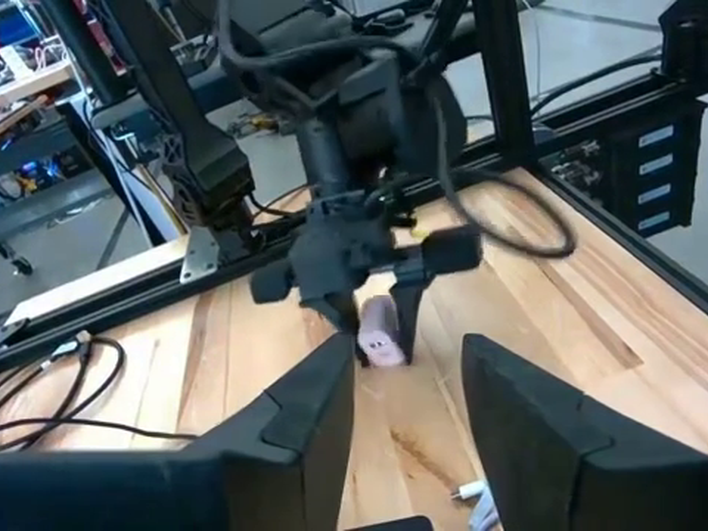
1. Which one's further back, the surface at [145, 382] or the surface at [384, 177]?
The surface at [145, 382], by depth.
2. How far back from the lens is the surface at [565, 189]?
The depth is 0.516 m.
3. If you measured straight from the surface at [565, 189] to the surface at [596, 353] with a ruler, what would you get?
I get 0.230 m.
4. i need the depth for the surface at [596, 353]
It's about 0.347 m away.
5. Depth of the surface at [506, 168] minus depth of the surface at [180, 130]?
I'd say 0.084 m.
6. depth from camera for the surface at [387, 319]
The surface at [387, 319] sits about 0.391 m away.
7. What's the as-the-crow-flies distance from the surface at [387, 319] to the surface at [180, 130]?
Straight line: 0.299 m.
